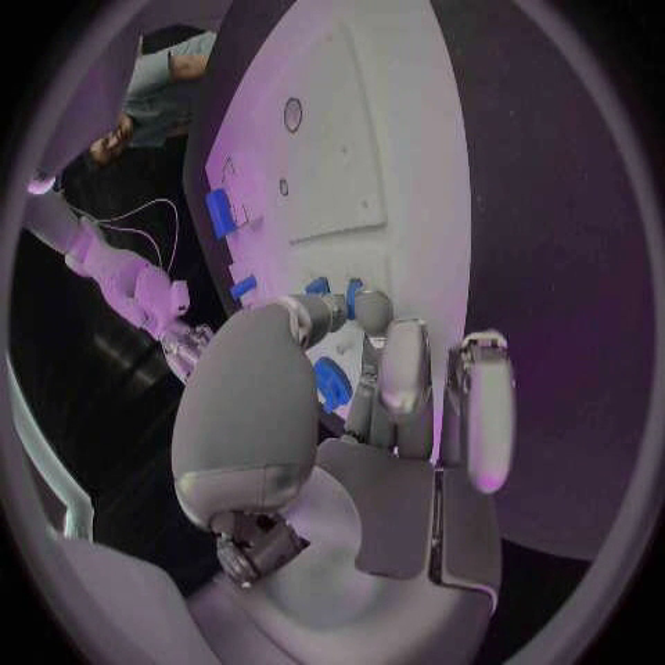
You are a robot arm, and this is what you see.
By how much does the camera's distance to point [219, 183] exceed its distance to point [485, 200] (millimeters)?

My estimate is 162 millimetres.

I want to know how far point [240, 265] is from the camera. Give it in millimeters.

That's 289 millimetres.

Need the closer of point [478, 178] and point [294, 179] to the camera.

Pretty sure it's point [478, 178].

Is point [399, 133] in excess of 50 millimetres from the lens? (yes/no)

yes

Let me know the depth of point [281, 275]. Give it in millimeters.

214 millimetres.

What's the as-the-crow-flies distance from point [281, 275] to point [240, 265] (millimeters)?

Best guess: 128 millimetres.

